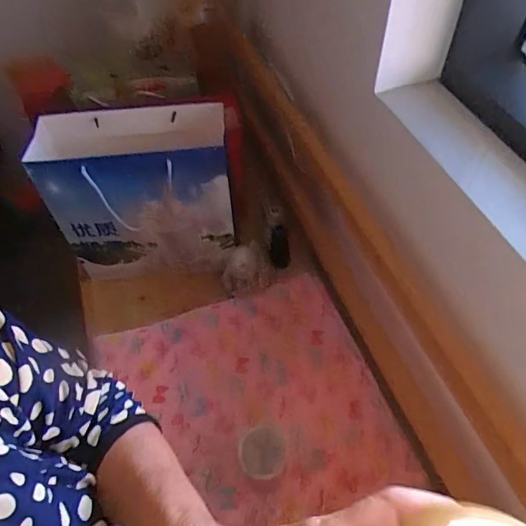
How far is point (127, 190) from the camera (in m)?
0.79
